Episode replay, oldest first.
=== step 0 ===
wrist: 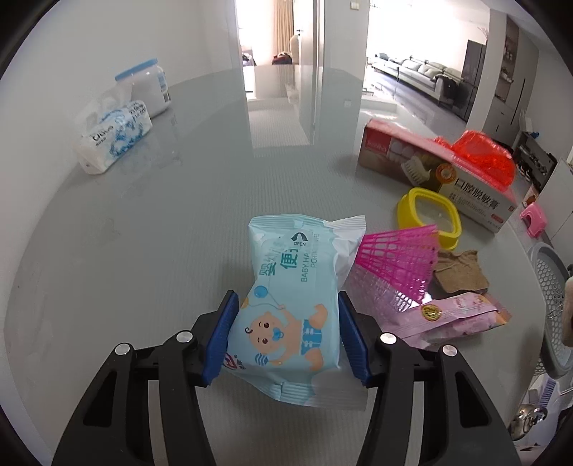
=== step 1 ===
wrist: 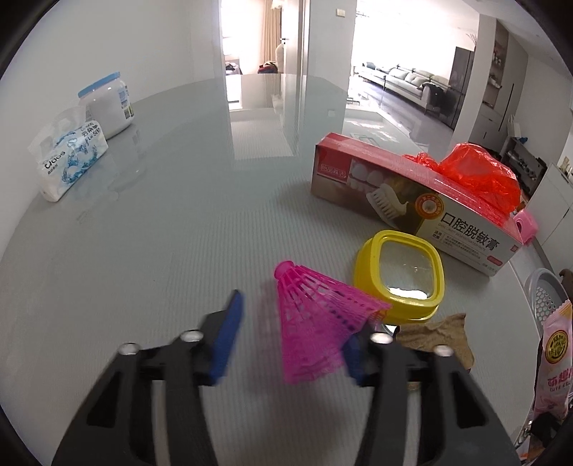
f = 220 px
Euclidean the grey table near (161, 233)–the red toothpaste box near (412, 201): 217 mm
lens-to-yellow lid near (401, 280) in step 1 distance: 143 mm
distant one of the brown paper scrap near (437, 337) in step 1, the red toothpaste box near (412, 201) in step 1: the red toothpaste box
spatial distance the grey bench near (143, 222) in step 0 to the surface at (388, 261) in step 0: 238 mm
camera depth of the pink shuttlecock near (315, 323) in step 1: 94 mm
